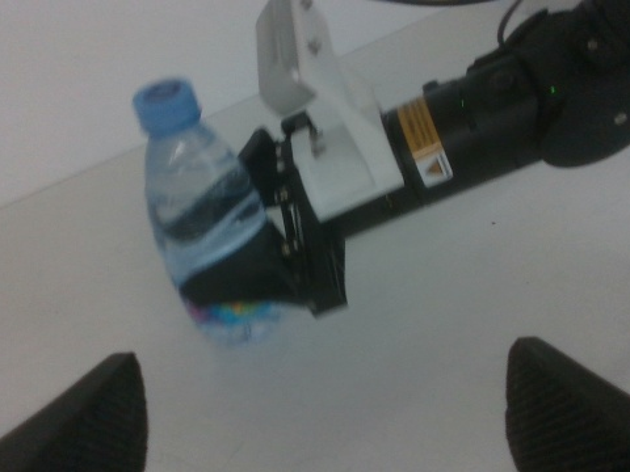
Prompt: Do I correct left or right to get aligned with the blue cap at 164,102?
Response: Left.

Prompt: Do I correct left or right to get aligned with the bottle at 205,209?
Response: Left.

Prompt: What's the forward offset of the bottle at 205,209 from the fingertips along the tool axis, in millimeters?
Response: 175 mm.

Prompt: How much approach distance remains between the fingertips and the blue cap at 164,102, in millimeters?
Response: 186 mm.

